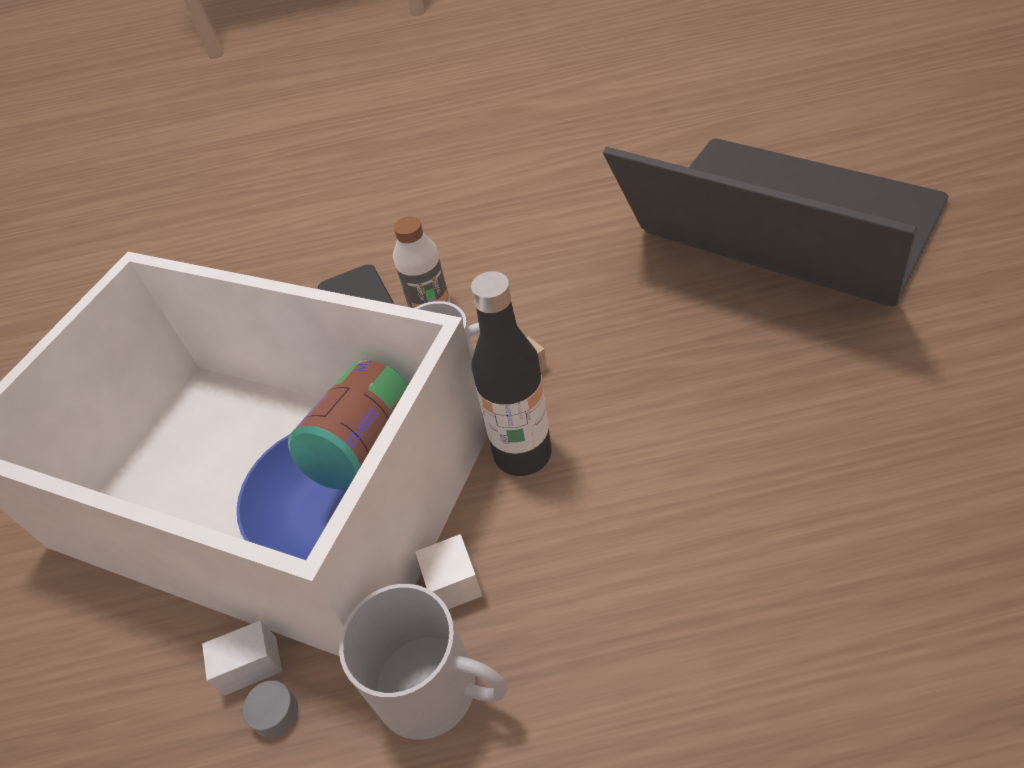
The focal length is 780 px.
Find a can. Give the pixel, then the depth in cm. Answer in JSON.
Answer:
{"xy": [346, 423], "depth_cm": 68.3}

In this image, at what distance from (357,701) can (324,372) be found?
33.1 centimetres

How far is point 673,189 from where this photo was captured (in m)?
0.82

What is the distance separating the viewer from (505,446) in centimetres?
74.0

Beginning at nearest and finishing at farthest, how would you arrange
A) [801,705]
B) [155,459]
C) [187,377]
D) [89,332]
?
[801,705] → [89,332] → [155,459] → [187,377]

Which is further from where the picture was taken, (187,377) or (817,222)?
(187,377)

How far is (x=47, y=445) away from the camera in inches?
29.54

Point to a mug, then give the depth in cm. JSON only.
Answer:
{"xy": [405, 655], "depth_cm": 66.9}

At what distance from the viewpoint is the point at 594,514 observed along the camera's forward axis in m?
0.74

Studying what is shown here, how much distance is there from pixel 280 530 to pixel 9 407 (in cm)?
26.3

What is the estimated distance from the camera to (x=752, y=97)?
45.17 inches

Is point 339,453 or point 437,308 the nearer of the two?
point 339,453

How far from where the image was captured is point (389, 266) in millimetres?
1004

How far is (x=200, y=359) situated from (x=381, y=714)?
49.2 cm

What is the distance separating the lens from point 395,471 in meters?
0.62

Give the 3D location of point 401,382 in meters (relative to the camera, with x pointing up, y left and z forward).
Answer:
(0.001, 0.105, 0.742)

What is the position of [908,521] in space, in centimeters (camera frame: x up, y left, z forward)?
(-12.2, -35.2, 69.5)

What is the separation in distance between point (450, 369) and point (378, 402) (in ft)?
0.26

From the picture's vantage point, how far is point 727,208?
803mm
